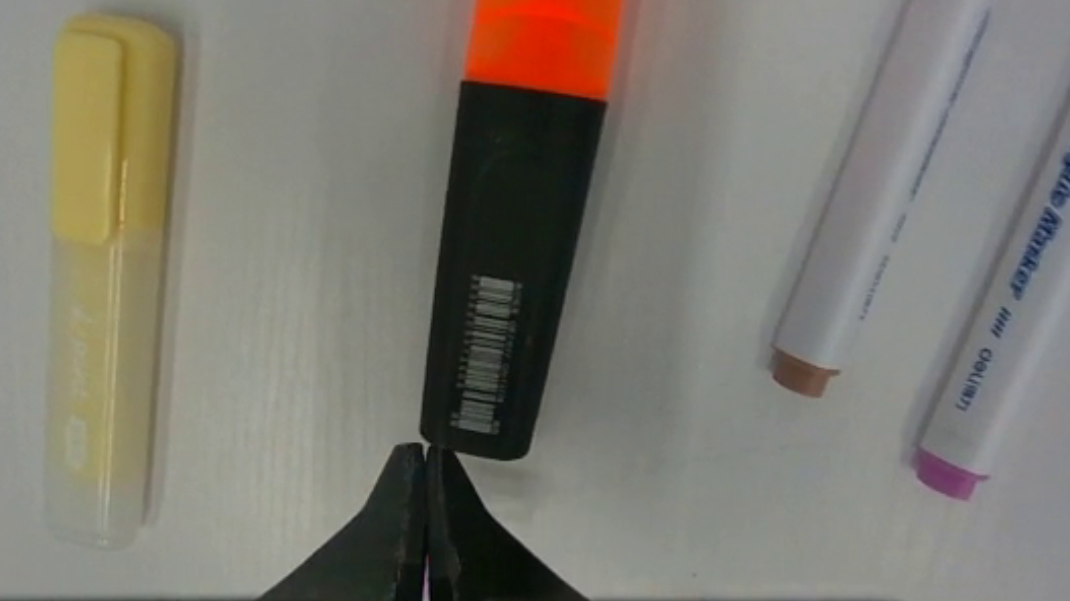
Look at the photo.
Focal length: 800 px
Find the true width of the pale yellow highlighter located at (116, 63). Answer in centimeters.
about 2.3cm
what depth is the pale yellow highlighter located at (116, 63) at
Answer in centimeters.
about 15.6cm
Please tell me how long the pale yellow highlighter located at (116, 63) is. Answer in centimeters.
about 11.6cm
